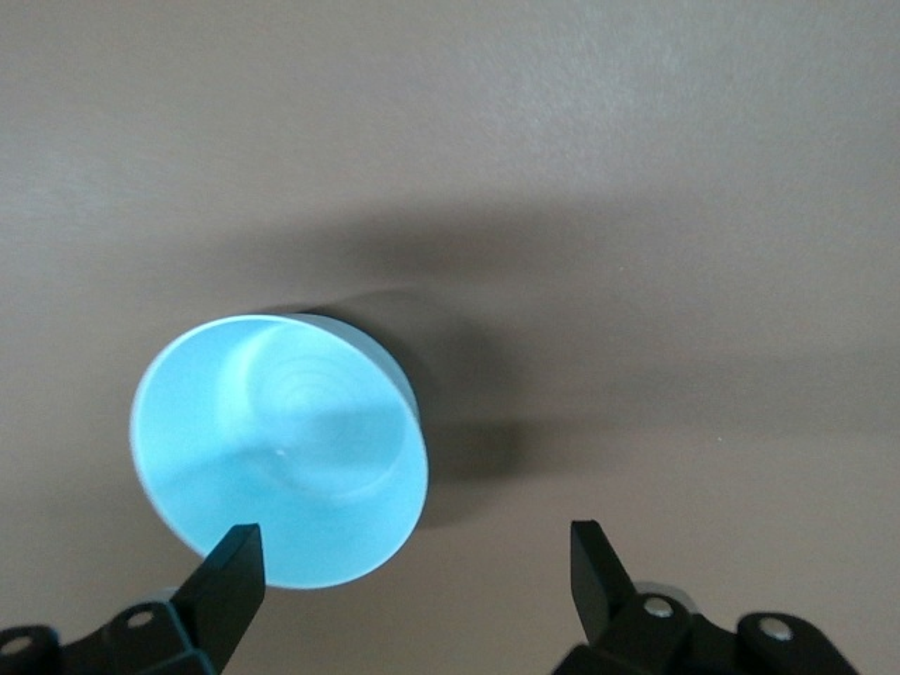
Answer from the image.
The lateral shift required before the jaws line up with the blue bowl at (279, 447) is 7 centimeters to the left.
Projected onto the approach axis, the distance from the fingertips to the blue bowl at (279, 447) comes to 10 centimeters.
